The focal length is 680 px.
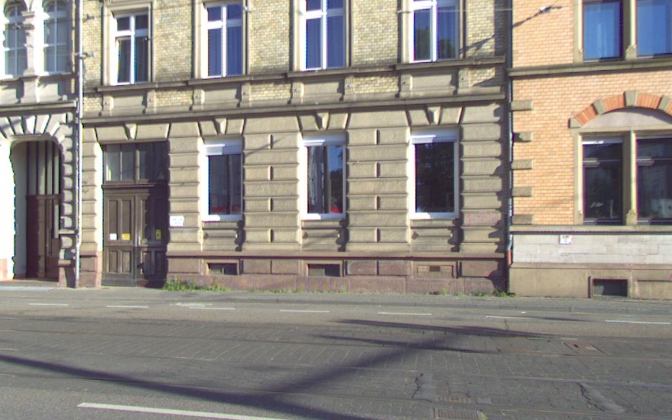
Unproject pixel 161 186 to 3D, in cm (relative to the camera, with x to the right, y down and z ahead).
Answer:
(-463, -62, 1770)

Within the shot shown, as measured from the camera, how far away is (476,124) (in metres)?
16.6

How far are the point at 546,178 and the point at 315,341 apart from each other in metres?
8.52

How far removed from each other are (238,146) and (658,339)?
1052cm

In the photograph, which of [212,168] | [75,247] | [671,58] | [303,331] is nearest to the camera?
[303,331]

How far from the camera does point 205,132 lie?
17396mm

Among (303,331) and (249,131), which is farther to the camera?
(249,131)

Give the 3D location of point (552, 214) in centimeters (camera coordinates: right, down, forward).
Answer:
(469, 10, 1622)

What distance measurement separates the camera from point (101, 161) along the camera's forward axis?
709 inches

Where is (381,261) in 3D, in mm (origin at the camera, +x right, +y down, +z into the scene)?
(1027, 1197, 16720)

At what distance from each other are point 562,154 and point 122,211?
1094cm

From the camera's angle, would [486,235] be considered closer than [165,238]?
Yes

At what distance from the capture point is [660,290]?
15835mm

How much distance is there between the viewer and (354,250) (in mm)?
16816

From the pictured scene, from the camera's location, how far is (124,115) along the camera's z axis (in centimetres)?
1763

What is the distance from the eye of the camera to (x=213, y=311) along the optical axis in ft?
44.6

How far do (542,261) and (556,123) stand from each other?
3001mm

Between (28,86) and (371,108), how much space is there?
9579 millimetres

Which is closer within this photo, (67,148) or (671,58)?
(671,58)

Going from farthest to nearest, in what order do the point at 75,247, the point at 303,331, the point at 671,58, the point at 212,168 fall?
the point at 212,168
the point at 75,247
the point at 671,58
the point at 303,331

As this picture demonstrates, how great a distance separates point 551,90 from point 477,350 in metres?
8.82

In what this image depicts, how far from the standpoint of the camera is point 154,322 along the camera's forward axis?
1149 cm

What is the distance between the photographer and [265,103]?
1719cm
